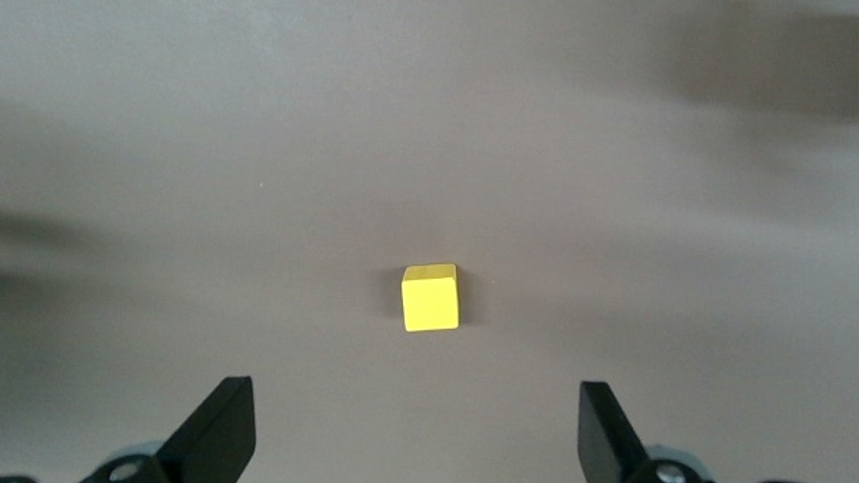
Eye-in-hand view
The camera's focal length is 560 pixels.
the yellow block from gripper fingertips ... 344 mm.
